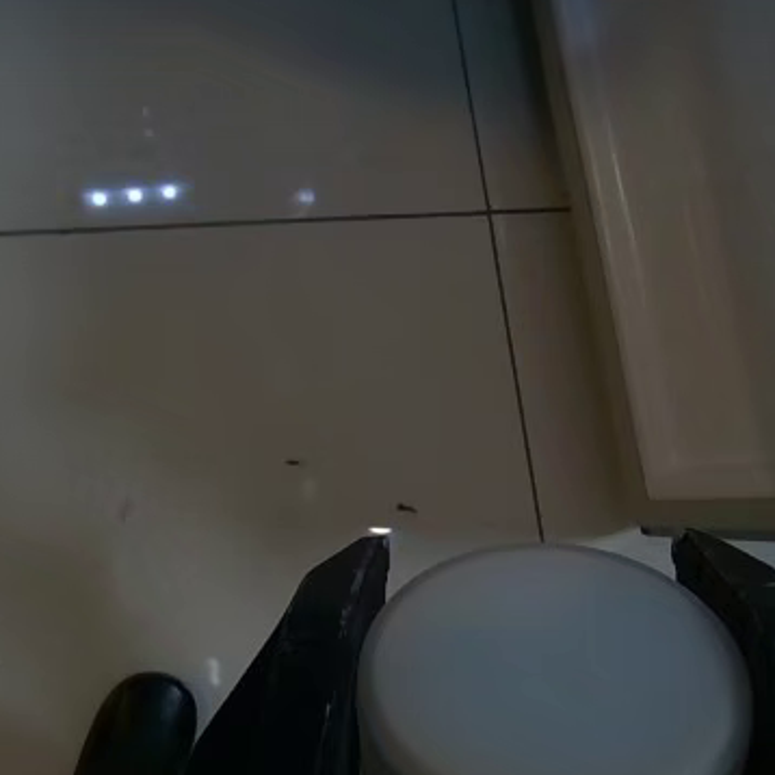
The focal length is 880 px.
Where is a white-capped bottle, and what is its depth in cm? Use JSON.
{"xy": [557, 711], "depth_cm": 7.4}
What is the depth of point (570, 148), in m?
0.76
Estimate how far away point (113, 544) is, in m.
0.63
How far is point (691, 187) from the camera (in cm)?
66.5
